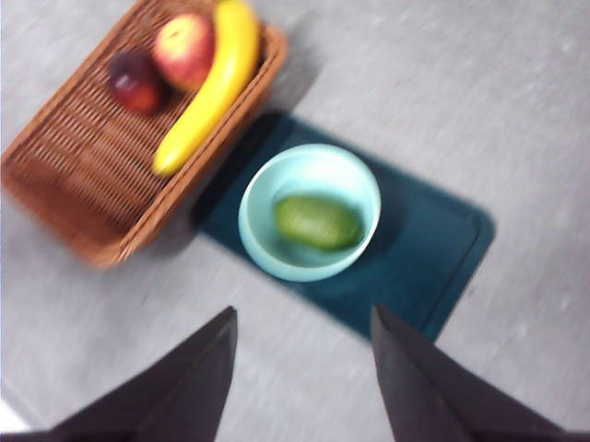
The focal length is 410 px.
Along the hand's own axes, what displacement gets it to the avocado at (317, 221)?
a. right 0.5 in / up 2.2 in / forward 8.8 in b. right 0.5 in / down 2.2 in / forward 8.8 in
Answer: b
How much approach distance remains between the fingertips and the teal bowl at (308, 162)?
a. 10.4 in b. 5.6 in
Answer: a
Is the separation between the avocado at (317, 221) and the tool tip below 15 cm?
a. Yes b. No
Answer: b
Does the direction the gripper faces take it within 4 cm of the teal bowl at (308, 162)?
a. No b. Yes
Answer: b
